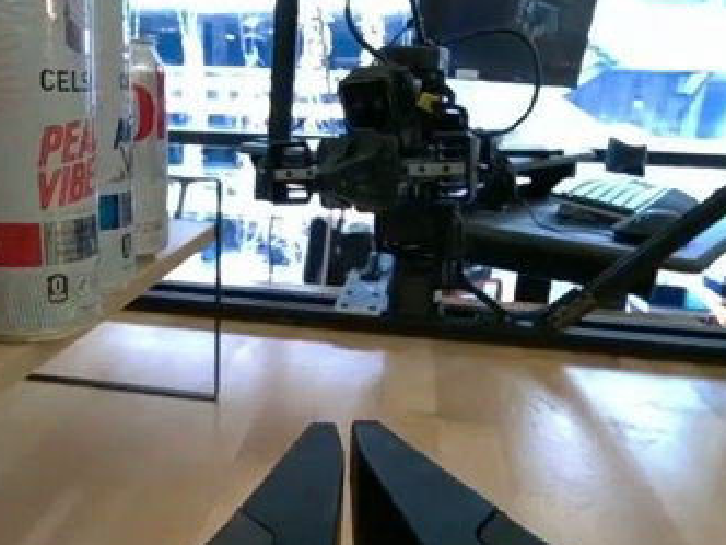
Query: How much distance separates the camera from point (86, 187) in cm? Number only.
Result: 26.7
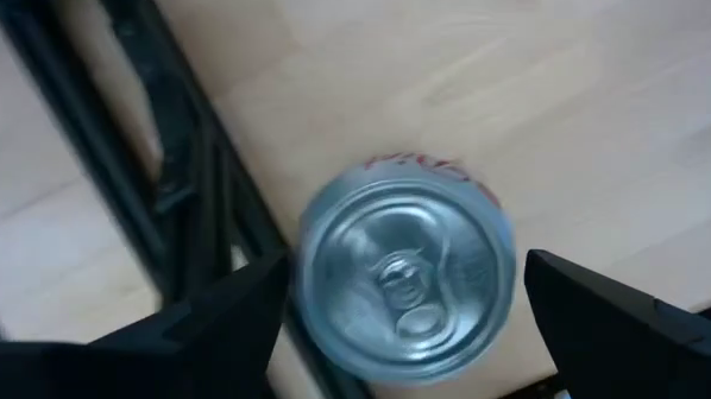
Query: How much distance separates the camera from point (252, 324) in cm? Number only.
Result: 8.3
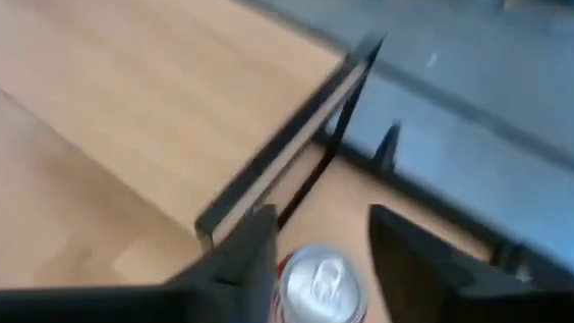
Query: How much distance separates the camera from point (165, 232) in cm? Number only.
Result: 33.5
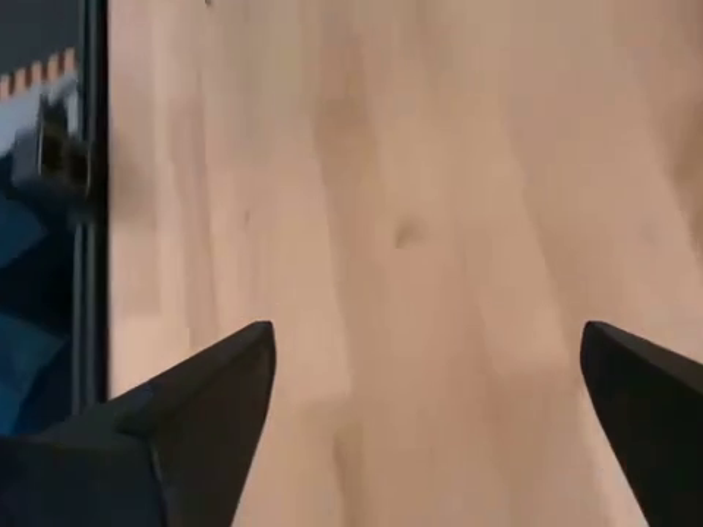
Query: How much distance separates the camera from point (696, 495) in cm? Number only.
Result: 6.7
